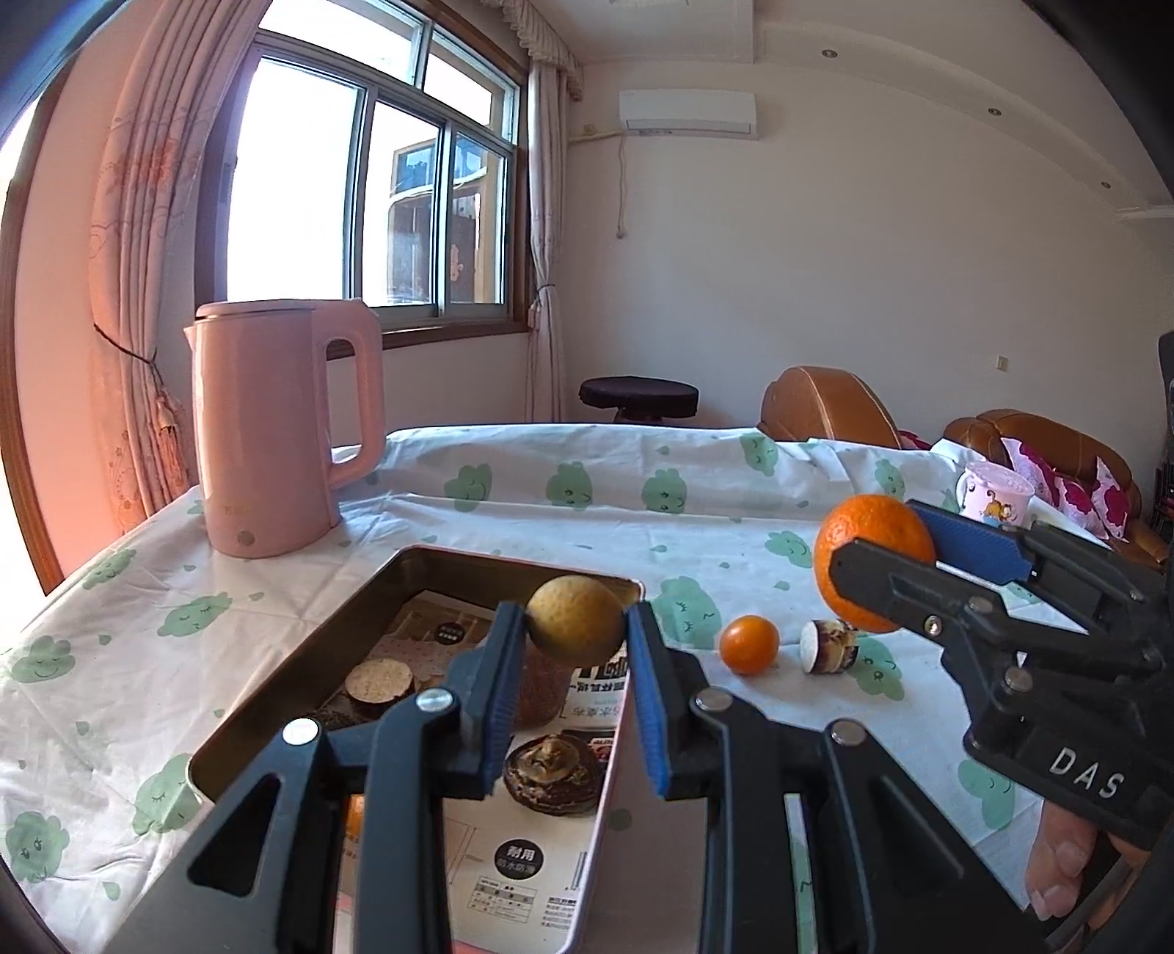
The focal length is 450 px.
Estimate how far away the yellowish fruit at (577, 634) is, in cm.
12.1
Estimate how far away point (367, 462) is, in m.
0.374
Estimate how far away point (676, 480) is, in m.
0.431
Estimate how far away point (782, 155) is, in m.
1.758
